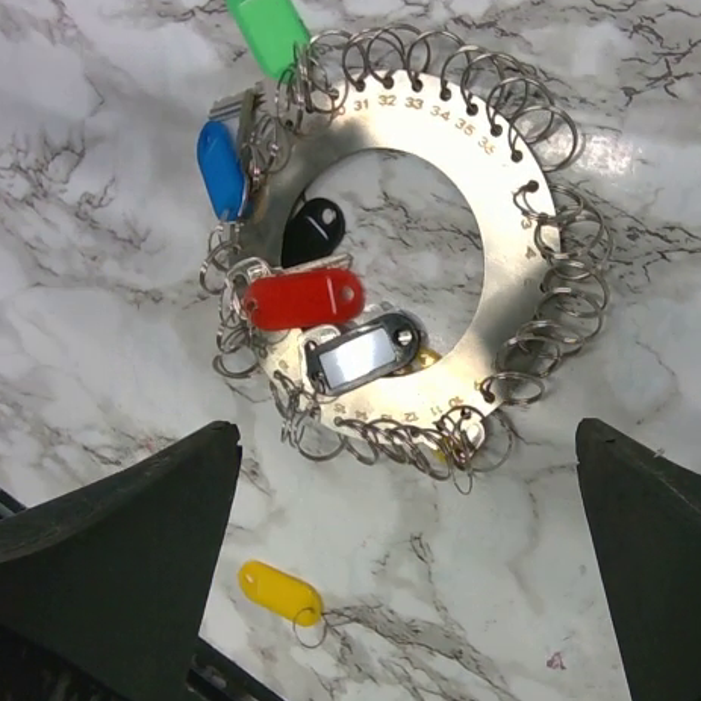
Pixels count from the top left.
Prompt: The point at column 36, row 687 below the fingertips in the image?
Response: yes

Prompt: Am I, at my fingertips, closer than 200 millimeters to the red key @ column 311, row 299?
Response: yes

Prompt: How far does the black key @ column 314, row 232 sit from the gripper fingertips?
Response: roughly 121 millimeters

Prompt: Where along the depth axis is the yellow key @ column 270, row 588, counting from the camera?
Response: roughly 288 millimeters

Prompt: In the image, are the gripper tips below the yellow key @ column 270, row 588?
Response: no

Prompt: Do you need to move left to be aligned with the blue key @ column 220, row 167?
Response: yes

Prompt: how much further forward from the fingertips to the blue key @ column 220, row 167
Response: roughly 133 millimeters

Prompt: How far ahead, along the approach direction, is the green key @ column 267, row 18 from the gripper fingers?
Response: roughly 163 millimeters

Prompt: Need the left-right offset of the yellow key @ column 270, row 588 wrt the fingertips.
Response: left: 70 millimeters

